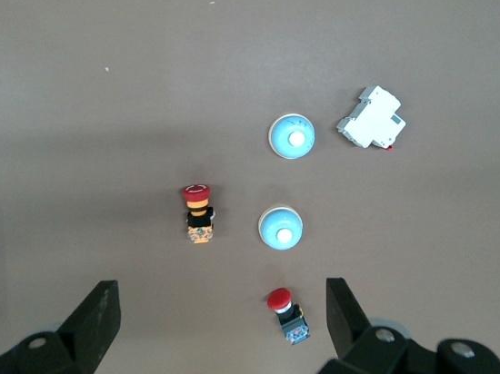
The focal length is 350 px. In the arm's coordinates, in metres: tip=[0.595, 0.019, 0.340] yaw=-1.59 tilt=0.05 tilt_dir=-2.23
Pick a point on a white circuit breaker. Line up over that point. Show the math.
White circuit breaker: pixel (374, 123)
Spot straight below the gripper: (225, 164)
Gap right in the picture ≈ 0.202 m
Gap up in the picture ≈ 0.056 m
Picture right, in the arm's axes = (cos(yaw), sin(yaw)) = (cos(-1.59), sin(-1.59)) = (-0.019, -1.000)
Picture up, in the arm's axes = (-sin(yaw), cos(yaw)) = (1.000, -0.019)
Move = gap right · picture right + gap up · picture up = 0.202 · (-0.019, -1.000) + 0.056 · (1.000, -0.019) = (0.052, -0.203) m
Target = tip + move = (0.595, 0.019) + (0.052, -0.203) = (0.647, -0.184) m
Distance to move = √(0.052² + (-0.203)²) = 0.210 m
Already lined up (within 0.02 m)? 0.210 ≥ 0.02, so no
